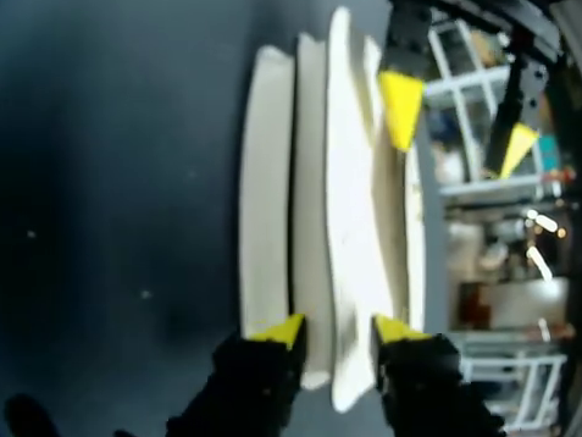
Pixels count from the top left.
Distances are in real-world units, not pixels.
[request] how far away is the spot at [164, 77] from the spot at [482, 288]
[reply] 15.3 feet
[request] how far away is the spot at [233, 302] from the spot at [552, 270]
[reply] 15.0 feet
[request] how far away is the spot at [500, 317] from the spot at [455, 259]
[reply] 4.4 feet
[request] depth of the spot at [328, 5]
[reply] 0.7 feet
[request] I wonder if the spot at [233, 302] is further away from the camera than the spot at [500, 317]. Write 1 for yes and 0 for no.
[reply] 0
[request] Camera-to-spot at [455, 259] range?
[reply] 11.9 feet
